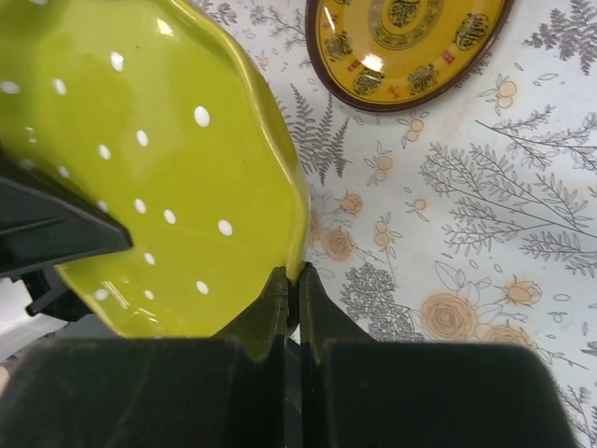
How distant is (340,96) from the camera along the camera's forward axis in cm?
28.2

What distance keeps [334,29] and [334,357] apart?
0.310 m

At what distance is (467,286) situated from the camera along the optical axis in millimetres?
263

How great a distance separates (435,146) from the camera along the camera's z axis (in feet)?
0.866

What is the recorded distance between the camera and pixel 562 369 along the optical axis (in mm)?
235

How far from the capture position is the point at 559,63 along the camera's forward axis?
215 mm

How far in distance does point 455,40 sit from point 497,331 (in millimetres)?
201

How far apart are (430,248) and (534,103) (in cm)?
11.6

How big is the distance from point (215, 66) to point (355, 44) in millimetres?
193

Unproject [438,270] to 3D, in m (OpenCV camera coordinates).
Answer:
(0.105, 0.031, 0.274)

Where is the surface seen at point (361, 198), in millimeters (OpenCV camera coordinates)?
(52, -25, 304)

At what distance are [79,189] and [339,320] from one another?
0.175 metres

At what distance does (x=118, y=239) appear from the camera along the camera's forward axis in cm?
19.1

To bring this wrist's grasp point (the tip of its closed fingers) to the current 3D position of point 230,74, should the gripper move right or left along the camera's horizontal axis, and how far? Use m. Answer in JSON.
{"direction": "left", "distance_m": 0.022}

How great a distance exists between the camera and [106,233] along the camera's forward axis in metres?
0.190

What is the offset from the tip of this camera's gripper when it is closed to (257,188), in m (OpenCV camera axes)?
(-0.014, -0.034, -0.010)

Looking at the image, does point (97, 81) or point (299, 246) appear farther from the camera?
point (97, 81)

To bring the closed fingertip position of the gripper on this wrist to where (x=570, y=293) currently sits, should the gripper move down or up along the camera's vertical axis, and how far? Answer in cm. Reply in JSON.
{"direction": "down", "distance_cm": 2.2}

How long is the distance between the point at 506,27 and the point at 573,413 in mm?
250

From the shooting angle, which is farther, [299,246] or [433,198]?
[433,198]

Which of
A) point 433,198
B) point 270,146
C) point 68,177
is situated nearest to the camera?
point 270,146

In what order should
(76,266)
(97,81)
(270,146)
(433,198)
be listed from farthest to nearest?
(433,198)
(76,266)
(97,81)
(270,146)

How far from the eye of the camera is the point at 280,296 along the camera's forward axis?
4.26 inches

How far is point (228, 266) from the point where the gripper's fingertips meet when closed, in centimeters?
3.4

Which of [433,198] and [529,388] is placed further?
[433,198]

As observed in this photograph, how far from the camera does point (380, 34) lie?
272 mm

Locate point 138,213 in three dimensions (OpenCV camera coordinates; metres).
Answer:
(-0.081, -0.007, 0.184)
